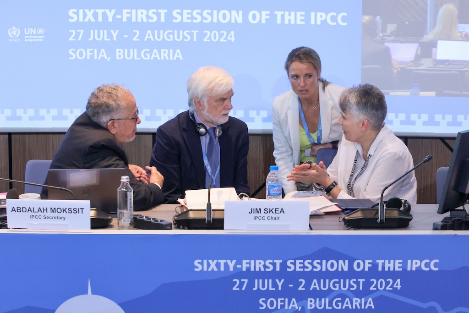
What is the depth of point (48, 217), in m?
4.62
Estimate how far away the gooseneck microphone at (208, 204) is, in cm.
468.0
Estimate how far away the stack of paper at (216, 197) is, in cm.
497.5
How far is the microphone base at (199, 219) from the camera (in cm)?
469.3
